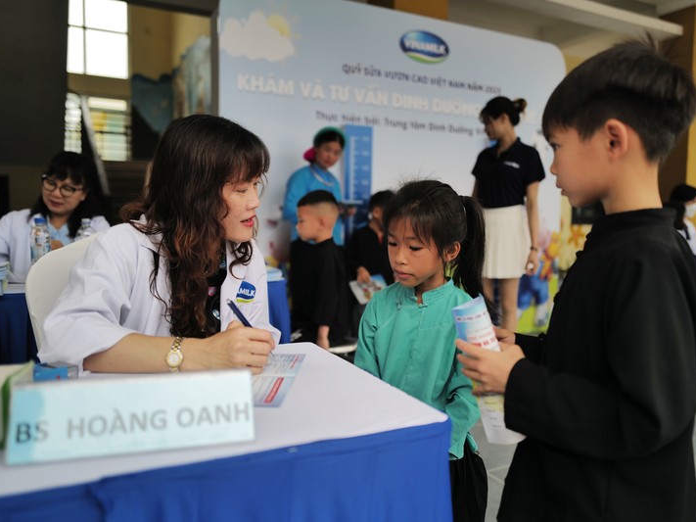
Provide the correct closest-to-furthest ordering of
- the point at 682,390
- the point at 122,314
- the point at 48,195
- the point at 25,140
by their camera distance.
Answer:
the point at 682,390
the point at 122,314
the point at 48,195
the point at 25,140

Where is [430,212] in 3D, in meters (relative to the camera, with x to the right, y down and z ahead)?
(0.22, -0.13, 1.39)

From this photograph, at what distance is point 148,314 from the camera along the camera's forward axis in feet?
4.02

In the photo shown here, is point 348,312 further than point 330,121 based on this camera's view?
No

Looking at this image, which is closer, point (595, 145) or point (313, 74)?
point (595, 145)

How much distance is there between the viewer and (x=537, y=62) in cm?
521

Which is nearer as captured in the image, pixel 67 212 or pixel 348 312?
pixel 67 212

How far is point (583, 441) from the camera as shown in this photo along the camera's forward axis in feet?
2.46

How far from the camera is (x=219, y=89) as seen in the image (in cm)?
367

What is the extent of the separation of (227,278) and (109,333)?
40cm

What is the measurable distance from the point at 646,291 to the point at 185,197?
0.96 m

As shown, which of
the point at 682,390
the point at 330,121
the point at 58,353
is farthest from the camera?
the point at 330,121

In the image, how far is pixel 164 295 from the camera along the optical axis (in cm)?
124

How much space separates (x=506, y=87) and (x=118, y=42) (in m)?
9.81

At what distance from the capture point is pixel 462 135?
4.87 m

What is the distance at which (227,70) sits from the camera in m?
3.70

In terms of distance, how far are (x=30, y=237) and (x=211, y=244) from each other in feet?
6.30

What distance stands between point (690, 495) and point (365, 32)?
13.8 feet

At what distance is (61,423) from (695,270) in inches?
34.8

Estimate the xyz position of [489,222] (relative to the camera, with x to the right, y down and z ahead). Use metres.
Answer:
(1.00, -0.27, 3.70)

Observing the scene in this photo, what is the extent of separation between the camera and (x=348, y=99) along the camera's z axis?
430 centimetres

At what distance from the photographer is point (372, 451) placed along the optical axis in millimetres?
716

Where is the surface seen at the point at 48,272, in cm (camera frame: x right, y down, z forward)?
(-82, 3, 147)
